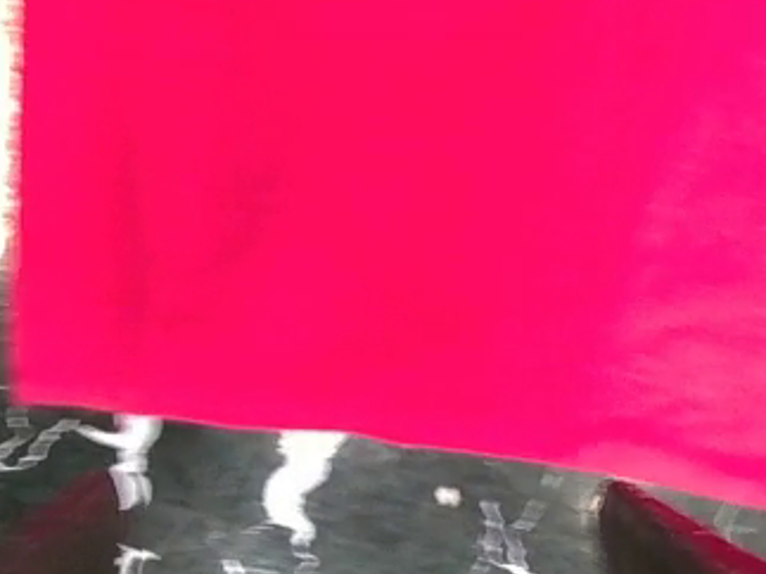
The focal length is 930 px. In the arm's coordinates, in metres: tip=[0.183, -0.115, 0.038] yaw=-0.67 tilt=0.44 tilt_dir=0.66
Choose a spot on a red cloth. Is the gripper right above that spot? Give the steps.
Red cloth: at (672, 150)
Going straight down, the gripper lands at: (346, 423)
Error right in the picture ≈ 0.056 m
Error up in the picture ≈ 0.051 m
Picture right, in the arm's axes = (cos(yaw), sin(yaw)) = (cos(-0.67), sin(-0.67)) = (0.784, -0.621)
Picture up, in the arm's axes = (-sin(yaw), cos(yaw)) = (0.621, 0.784)
Move = error right × picture right + error up × picture up = 0.056 × (0.784, -0.621) + 0.051 × (0.621, 0.784) = (0.076, 0.005) m
New position = tip + move = (0.183, -0.115) + (0.076, 0.005) = (0.259, -0.110) m
Length of the move = √(0.076² + 0.005²) = 0.076 m
Lined up (within 0.02 m)? 0.076 ≥ 0.02, so no
